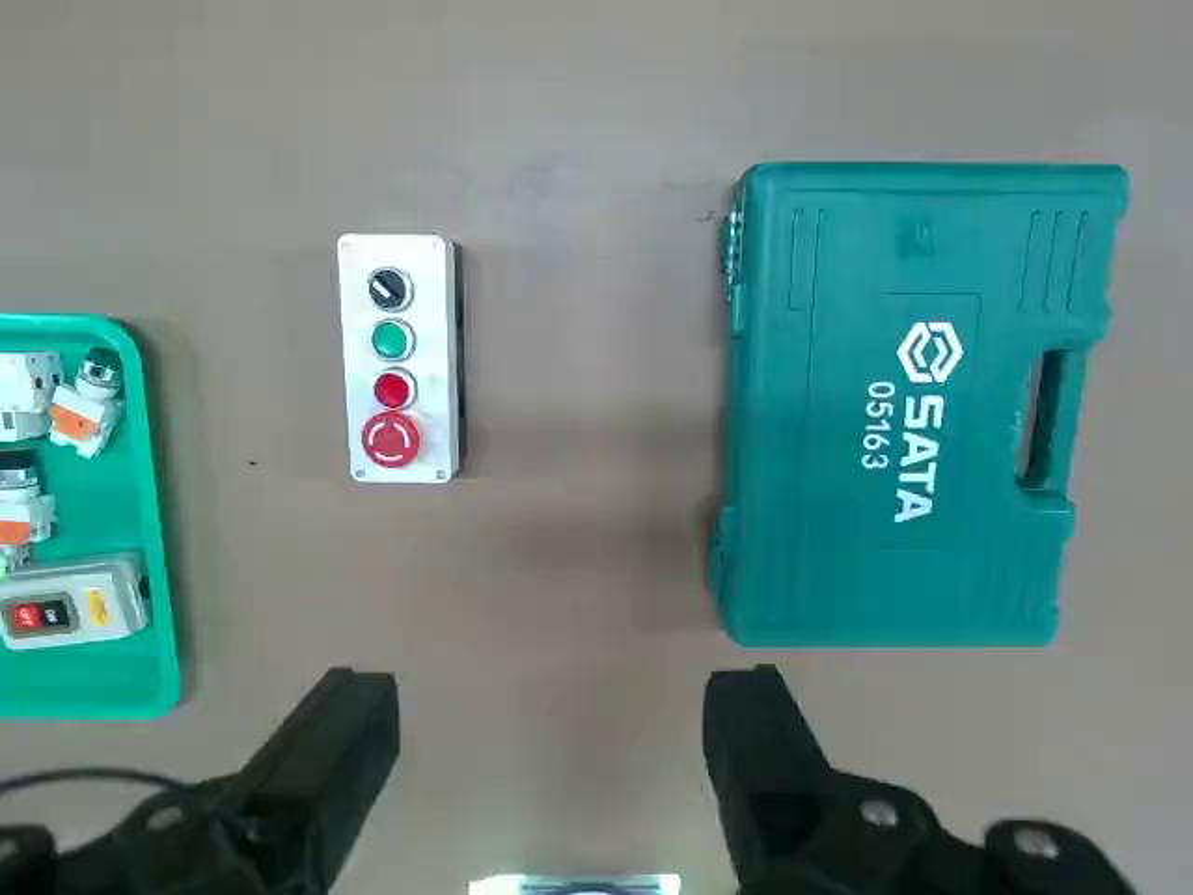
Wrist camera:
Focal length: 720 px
Compared with 7 cm, is the round red emergency stop button at (392, 439) wider? Format: JSON
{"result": false}
camera fixed. does the round red emergency stop button at (392, 439) move left or right to get centred horizontally? Format: JSON
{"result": "right"}
hey, quick one: which side does the small red button at (392, 386) need to scoot toward to be centred horizontally in the picture? Format: JSON
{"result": "right"}
